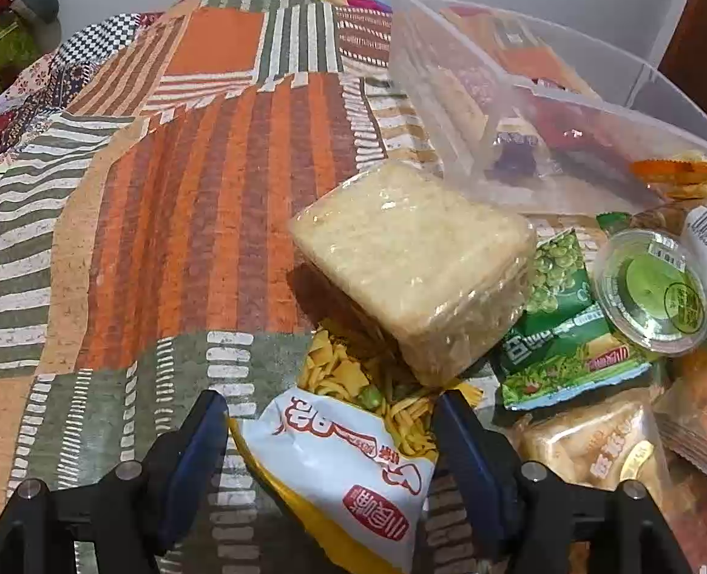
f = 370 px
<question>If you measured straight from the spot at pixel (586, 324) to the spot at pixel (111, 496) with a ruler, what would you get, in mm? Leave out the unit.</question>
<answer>148</answer>
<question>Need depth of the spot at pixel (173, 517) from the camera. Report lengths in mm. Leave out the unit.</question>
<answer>61</answer>
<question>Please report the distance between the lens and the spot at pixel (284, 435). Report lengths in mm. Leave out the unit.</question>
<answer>96</answer>
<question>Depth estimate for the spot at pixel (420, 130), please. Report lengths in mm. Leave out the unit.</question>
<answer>209</answer>
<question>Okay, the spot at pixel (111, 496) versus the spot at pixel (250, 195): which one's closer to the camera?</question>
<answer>spot at pixel (111, 496)</answer>
